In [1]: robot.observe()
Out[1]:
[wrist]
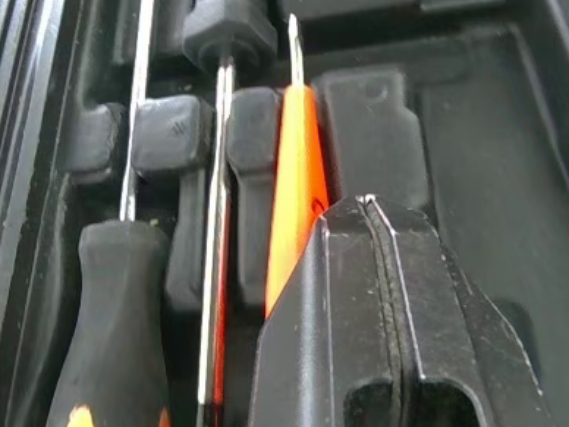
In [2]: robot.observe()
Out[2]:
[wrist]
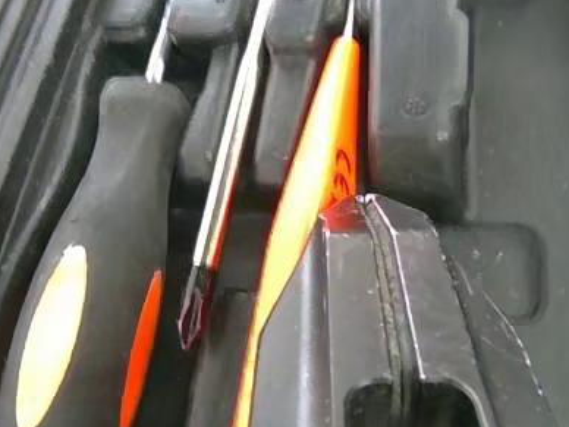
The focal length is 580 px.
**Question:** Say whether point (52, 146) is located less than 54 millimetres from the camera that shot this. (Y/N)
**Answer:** N

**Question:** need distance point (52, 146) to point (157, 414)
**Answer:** 61 millimetres

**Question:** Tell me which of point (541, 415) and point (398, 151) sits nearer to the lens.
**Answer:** point (541, 415)

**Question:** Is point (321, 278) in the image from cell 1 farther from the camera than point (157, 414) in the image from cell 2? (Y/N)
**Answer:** N

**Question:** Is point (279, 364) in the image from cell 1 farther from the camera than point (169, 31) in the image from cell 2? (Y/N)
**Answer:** N

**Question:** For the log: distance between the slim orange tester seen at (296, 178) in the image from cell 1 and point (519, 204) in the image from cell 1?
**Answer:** 51 millimetres

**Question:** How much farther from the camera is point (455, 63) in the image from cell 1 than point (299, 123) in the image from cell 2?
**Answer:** 25 millimetres

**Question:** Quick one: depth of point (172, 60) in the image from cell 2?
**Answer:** 137 millimetres

